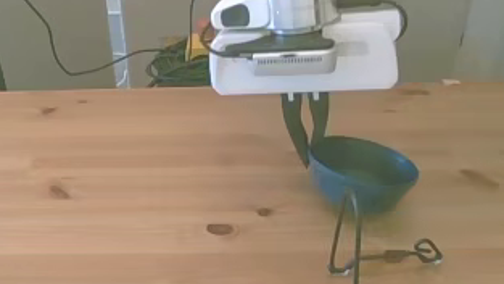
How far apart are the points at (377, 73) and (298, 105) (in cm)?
9.3
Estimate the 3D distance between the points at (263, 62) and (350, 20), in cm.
10.0
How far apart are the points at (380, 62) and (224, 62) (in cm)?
16.3
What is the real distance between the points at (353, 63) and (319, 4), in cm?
7.6
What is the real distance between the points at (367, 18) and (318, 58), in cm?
6.4
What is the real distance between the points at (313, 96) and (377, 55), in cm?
8.3
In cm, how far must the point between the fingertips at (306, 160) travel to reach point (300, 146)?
2.7
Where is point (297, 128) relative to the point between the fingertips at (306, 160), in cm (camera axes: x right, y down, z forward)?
-1.6, -3.7, -2.8
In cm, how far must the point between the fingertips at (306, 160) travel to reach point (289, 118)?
6.2
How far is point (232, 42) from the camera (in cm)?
66.8
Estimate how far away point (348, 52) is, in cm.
64.3
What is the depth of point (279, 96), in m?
0.693
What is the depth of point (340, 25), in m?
0.630
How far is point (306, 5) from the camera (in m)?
0.608
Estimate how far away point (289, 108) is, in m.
0.697
